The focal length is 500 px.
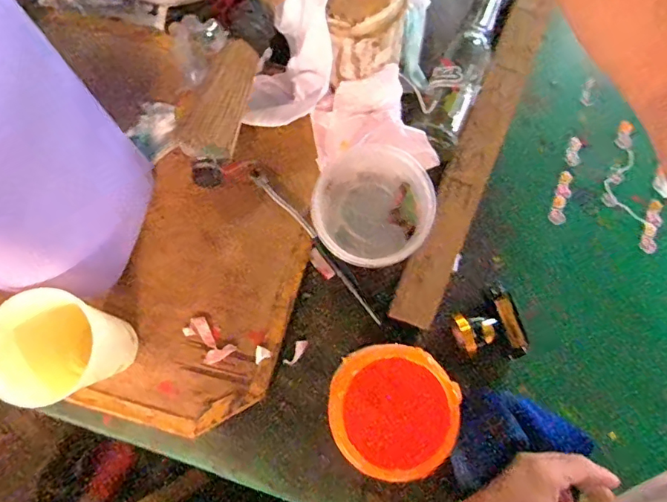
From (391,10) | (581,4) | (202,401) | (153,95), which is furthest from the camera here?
(153,95)

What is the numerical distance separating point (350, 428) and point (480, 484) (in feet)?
0.64

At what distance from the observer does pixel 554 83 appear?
56.9 cm

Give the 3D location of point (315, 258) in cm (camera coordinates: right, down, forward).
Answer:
(-1.9, 0.8, 53.7)

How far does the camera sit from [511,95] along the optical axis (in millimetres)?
559

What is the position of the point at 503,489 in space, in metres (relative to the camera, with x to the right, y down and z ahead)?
(0.154, 0.215, 0.455)

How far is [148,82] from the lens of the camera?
1.873 ft

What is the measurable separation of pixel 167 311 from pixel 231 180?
6.01 inches

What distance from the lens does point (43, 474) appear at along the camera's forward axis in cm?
144.7

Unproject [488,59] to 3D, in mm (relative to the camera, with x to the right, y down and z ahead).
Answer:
(169, -208, 548)

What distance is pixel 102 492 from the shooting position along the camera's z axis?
4.838ft

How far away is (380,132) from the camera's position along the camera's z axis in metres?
0.52

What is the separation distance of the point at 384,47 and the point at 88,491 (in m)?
1.54

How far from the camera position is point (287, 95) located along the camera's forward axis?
0.55 m

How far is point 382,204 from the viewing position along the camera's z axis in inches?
20.46

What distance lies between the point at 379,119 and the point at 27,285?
34.9cm

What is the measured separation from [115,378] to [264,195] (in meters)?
0.24

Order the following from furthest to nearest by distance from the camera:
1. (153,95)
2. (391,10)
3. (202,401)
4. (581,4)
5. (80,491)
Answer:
(80,491), (153,95), (202,401), (391,10), (581,4)

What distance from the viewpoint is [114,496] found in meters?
1.47

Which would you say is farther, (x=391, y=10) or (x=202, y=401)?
(x=202, y=401)

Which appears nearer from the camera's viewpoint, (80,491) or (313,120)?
(313,120)

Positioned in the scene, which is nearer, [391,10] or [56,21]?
[391,10]

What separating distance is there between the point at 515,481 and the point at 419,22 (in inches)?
18.67
